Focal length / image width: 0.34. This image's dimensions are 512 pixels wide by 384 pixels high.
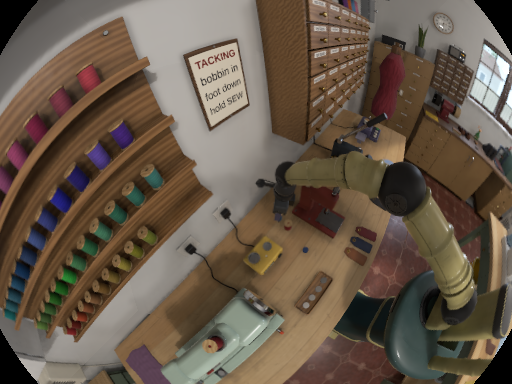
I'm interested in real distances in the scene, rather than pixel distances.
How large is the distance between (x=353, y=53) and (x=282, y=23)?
0.545m

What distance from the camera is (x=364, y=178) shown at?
0.883ft

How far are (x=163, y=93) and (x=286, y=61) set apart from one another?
0.354 meters

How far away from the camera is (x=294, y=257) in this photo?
2.242ft

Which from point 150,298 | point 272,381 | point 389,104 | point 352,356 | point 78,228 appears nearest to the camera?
point 78,228

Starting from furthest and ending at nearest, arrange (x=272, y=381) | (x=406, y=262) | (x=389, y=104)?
(x=406, y=262) → (x=389, y=104) → (x=272, y=381)

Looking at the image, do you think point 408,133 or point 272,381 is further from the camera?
point 408,133

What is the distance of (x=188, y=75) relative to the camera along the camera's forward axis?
0.319m

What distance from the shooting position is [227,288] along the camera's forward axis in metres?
0.640

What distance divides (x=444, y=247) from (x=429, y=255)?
0.035 m

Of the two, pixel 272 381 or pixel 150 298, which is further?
pixel 150 298

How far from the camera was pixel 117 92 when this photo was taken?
0.214 m

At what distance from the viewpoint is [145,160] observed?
338mm

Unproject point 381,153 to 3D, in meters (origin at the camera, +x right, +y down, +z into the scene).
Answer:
(0.850, -0.261, 0.954)

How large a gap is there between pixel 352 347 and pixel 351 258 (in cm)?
114.3

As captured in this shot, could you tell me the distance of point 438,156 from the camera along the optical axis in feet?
4.524

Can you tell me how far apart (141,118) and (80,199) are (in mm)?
200

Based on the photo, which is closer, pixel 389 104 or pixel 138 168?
pixel 138 168

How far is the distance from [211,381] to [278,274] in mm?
537

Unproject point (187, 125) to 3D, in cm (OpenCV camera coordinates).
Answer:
(-17.2, -16.7, 39.4)

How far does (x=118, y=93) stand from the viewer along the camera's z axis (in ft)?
0.710

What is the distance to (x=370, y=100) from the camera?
1.821 meters

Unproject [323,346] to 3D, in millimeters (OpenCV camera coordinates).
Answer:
(557, 1276, 966)
